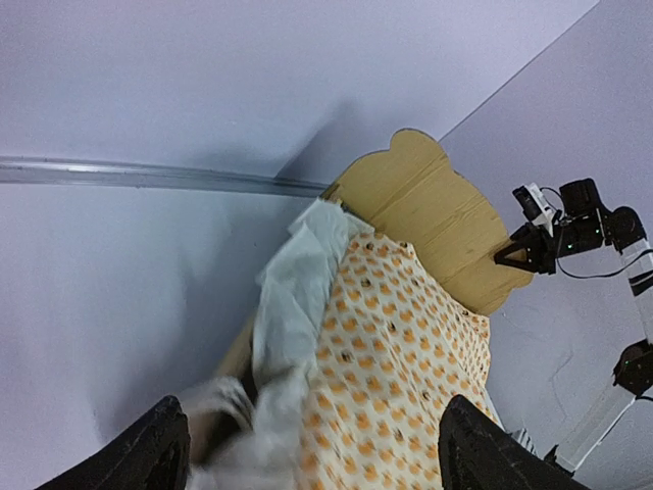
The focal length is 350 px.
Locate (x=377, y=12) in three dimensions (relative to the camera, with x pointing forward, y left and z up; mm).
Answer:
(410, -82, 315)

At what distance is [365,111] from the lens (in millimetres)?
611

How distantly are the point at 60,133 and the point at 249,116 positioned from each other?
10.80 inches

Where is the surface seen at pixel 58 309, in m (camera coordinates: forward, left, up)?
(0.275, 0.257, -0.070)

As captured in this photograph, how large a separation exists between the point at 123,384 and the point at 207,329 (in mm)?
122

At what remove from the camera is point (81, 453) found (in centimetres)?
21.6

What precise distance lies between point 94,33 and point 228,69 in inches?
7.05

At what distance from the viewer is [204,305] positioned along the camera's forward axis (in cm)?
39.7

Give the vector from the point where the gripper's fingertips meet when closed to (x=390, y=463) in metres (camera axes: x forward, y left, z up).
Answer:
(0.162, -0.064, -0.142)

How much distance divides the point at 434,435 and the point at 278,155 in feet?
1.667

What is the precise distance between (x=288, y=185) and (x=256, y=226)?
0.169 meters

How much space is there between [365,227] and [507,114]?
1.726 feet

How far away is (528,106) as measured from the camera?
67.9cm

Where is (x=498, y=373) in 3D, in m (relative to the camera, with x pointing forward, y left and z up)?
(0.736, -0.442, -0.328)

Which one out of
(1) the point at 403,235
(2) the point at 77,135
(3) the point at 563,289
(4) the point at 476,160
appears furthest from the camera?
(4) the point at 476,160

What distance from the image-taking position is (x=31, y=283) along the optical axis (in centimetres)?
26.6

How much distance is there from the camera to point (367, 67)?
50.8 centimetres

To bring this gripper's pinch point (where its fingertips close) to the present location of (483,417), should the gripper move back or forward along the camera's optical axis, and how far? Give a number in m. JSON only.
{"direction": "back", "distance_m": 0.018}

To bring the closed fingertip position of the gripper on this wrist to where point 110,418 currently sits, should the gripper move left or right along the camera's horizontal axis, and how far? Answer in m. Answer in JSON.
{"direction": "left", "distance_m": 0.192}

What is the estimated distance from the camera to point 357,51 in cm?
46.6

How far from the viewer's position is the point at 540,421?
2.138 ft

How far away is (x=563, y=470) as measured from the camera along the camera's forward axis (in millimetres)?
436

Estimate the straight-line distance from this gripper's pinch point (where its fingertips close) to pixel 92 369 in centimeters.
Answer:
28.6

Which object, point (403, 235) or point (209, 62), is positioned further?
point (403, 235)

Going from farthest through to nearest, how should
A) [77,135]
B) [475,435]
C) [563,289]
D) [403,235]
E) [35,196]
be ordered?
1. [563,289]
2. [403,235]
3. [77,135]
4. [35,196]
5. [475,435]

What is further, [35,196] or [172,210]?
[172,210]

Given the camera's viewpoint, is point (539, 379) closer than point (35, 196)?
No
